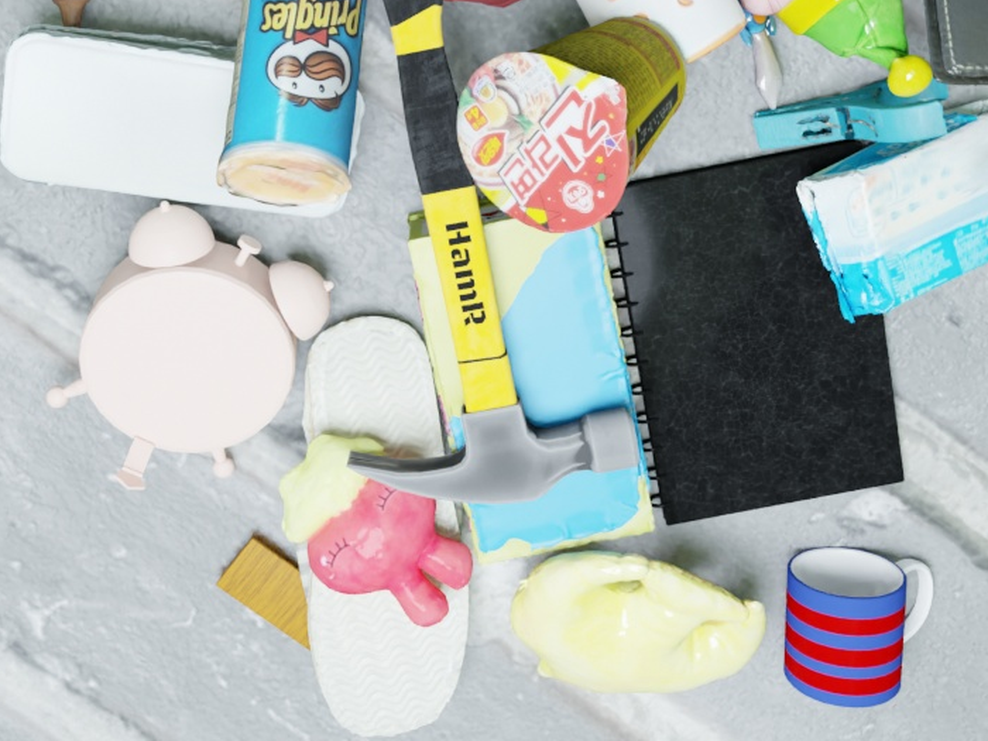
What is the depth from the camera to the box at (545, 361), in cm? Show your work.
Edges: (496, 213), (561, 549)
True span parallel to the image plane ≈ 21.6 cm
Span in the image = √((561 − 496)² + (549 − 213)²) = 342 px
Focal length ≈ 1300 px
Depth = focal length × true span ÷ span in the image = 1300 × 21.6 ÷ 342 = 82.1 cm
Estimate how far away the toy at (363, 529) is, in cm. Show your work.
Edges: (298, 463), (444, 619)
True span parallel to the image plane ≈ 13.1 cm
Span in the image = √((444 − 298)² + (619 − 463)²) = 214 px
Depth = focal length × true span ÷ span in the image = 1300 × 13.1 ÷ 214 = 79.6 cm
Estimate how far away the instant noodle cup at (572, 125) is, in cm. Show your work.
Edges: (458, 104), (681, 104)
True span parallel to the image plane ≈ 12.1 cm
Span in the image = 681 − 458 = 223 px
Depth = focal length × true span ÷ span in the image = 1300 × 12.1 ÷ 223 = 70.5 cm
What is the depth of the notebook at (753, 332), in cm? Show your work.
Edges: (726, 162), (789, 502)
True span parallel to the image plane ≈ 22.5 cm
Span in the image = √((789 − 726)² + (502 − 162)²) = 346 px
Depth = focal length × true span ÷ span in the image = 1300 × 22.5 ÷ 346 = 84.5 cm
